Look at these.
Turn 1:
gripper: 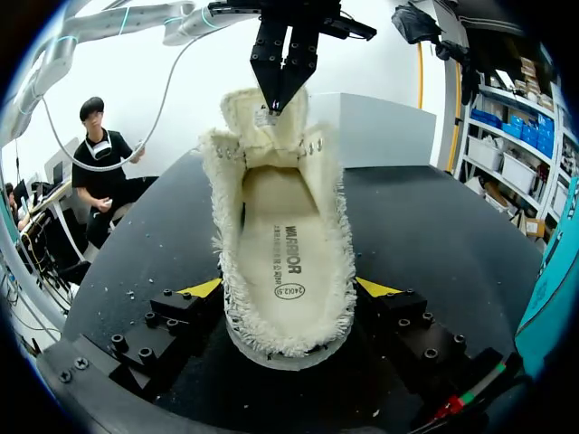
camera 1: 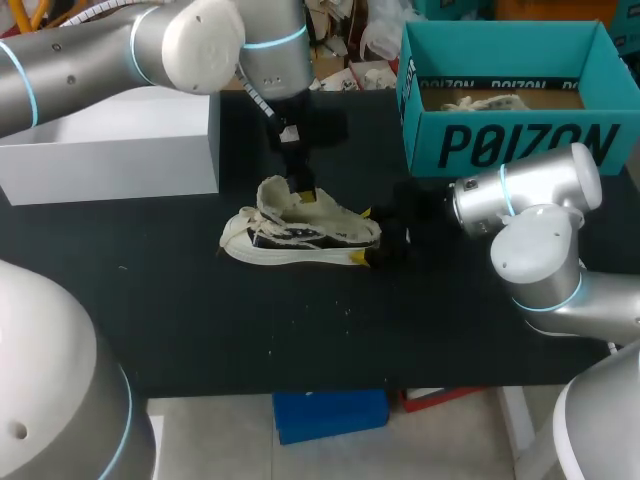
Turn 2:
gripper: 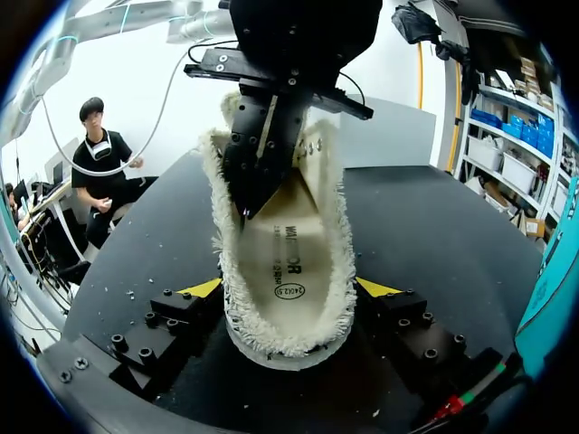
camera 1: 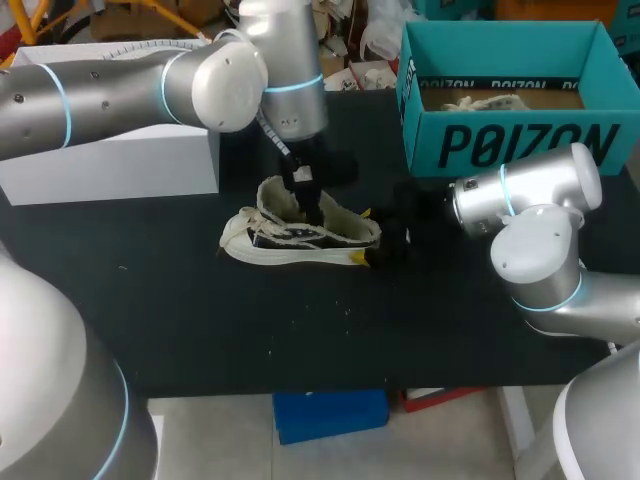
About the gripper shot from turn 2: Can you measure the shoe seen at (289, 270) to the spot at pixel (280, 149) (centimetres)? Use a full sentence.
The distance of the shoe seen at (289, 270) from the spot at pixel (280, 149) is about 7.7cm.
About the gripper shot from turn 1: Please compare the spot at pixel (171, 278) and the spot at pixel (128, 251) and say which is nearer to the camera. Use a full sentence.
Between the spot at pixel (171, 278) and the spot at pixel (128, 251), the lens is nearest to the spot at pixel (171, 278).
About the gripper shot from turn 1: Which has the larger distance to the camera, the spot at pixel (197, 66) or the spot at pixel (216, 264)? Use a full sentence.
Of the spot at pixel (197, 66) and the spot at pixel (216, 264), the one sitting further away is the spot at pixel (197, 66).
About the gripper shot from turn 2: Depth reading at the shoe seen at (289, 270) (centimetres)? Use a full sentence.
The distance between the lens and the shoe seen at (289, 270) is 11.6cm.
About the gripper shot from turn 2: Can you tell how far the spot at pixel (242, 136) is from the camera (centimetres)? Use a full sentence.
The distance between the lens and the spot at pixel (242, 136) is 11.2cm.
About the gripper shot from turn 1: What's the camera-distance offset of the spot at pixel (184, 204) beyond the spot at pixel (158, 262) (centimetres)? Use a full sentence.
From the camera, the spot at pixel (184, 204) is more distant than the spot at pixel (158, 262) by 9.5cm.
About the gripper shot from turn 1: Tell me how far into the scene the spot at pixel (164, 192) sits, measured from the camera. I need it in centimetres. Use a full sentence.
The estimated depth of the spot at pixel (164, 192) from the camera is 28.5cm.
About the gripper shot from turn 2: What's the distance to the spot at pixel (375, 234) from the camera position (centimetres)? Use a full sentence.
In camera coordinates, the spot at pixel (375, 234) has a depth of 17.9cm.
